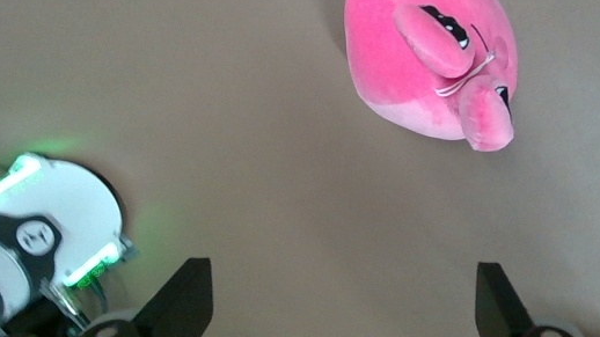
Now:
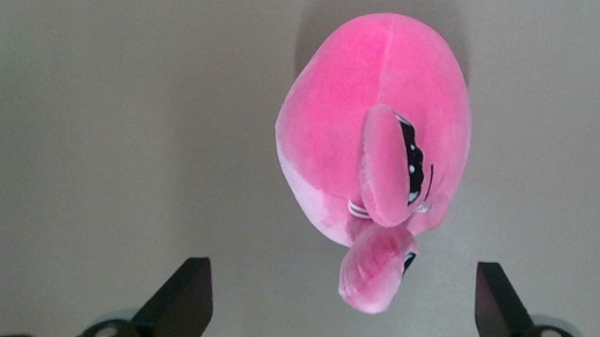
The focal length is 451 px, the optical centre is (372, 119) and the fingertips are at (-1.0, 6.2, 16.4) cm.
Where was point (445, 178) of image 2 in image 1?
[491, 28]
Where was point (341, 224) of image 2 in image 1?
[444, 111]
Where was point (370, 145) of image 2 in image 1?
[407, 31]
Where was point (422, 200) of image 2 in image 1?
[485, 51]
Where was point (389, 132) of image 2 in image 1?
[413, 15]
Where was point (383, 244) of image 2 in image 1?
[474, 91]
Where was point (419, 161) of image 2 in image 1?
[453, 22]
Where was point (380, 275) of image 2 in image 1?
[486, 110]
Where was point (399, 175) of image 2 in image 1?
[438, 33]
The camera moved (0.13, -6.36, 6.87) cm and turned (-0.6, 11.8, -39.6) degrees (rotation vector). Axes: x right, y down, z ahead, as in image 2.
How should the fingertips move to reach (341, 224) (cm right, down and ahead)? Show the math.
Same point in image 1: (444, 111)
Lens distortion: small
Corrected for the turn = (444, 111) rotated by (0.6, -11.8, 39.6) degrees = (348, 123)
Shift in y = 123 - 224 = -101 px
Pixels from centre = 123 - 119 = 4 px
Depth = (focal length × move down - pixels from centre × move ahead) / shift = (451 × (-6.36) - 4 × 6.87) / (-101) = (-2868.36 - 27.48) / (-101) = -2895.84 / (-101) = 28.7 cm
Right of the camera = (x - centre x) × depth / focal length = (341 - 372) × 28.7 / 451 = -2.0 cm
Down from the camera = (y - centre y) × depth / focal length = (224 - 119) × 28.7 / 451 = 6.7 cm
Offset = (right, down, depth) - fingertips = (-2.0, 6.7, 28.7) - (-1.0, 6.2, 16.4) = (-1.0, 0.5, 12.3) cm
Is that point where the fingertips would close? no
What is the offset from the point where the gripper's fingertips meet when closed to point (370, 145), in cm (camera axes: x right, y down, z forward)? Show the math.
Same point in image 1: (407, 31)
Lens distortion: small
Corrected for the turn = (407, 31) rotated by (0.6, -11.8, 39.6) degrees = (371, 39)
Shift in y = 39 - 145 = -106 px
Pixels from centre = 39 - 119 = -80 px
Depth = (focal length × move down - pixels from centre × move ahead) / shift = (451 × (-6.36) - (-80) × 6.87) / (-106) = (-2868.36 - (-549.6)) / (-106) = -2318.76 / (-106) = 21.9 cm
Right of the camera = (x - centre x) × depth / focal length = (370 - 372) × 21.9 / 451 = -0.1 cm
Down from the camera = (y - centre y) × depth / focal length = (145 - 119) × 21.9 / 451 = 1.3 cm
Offset = (right, down, depth) - fingertips = (-0.1, 1.3, 21.9) - (-1.0, 6.2, 16.4) = (0.9, -4.9, 5.5) cm
Is that point where the fingertips would close? no
